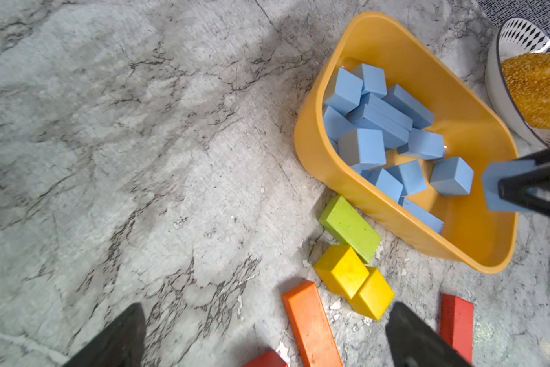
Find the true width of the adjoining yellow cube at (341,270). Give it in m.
0.035 m.

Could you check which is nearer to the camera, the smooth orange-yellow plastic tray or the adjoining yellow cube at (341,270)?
The adjoining yellow cube.

